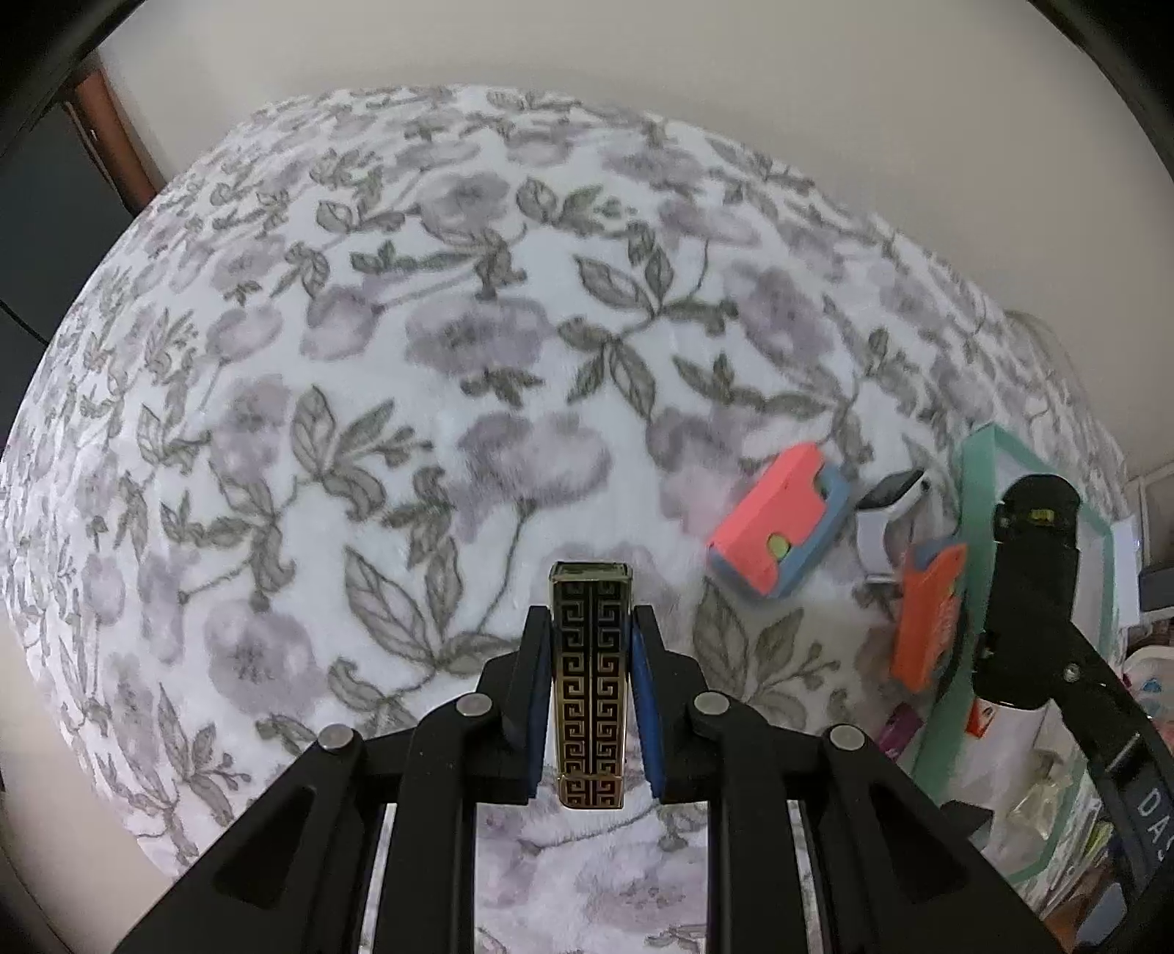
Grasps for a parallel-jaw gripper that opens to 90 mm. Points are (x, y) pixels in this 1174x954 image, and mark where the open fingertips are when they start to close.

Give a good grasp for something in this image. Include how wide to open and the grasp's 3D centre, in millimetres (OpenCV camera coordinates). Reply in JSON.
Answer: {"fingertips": [[730, 473], [827, 575]], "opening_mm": 66, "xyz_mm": [88, 9, 189]}

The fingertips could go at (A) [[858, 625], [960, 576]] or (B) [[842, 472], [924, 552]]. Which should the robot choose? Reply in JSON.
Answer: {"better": "A", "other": "finger_hits_object"}

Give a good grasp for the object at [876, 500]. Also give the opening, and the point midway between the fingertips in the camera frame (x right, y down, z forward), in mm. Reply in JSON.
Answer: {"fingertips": [[840, 529], [924, 500]], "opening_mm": 65, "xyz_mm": [149, 5, 188]}

